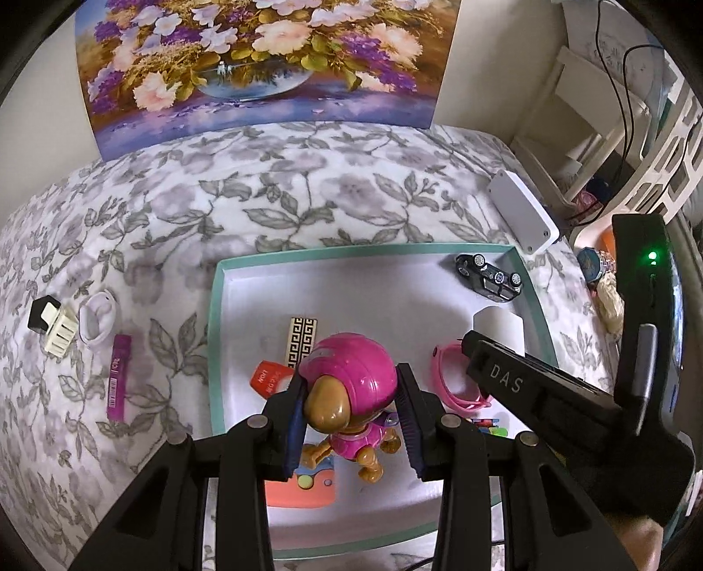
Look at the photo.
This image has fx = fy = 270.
What's the camera's distance to the red tag at pixel [270, 378]?
161 millimetres

Between the green-rimmed white tray at pixel [215, 307] and the orange toy at pixel [303, 481], which is further from where the shot was taken?
the green-rimmed white tray

does the patterned bar at pixel [301, 341] sit further than 400 millimetres away from the lens
no

What's the depth to the pink-helmeted toy dog at pixel [347, 391]?
91 millimetres

the spot at [257, 522] or the spot at [302, 494] nearer to camera
the spot at [257, 522]

Between the spot at [292, 280] and the spot at [527, 367], which is further from where the shot was taken?
the spot at [292, 280]

